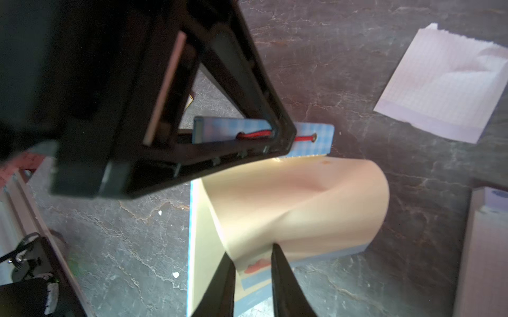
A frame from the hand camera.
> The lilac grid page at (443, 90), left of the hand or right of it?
Right
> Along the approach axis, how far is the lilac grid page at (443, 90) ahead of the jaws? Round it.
14 cm
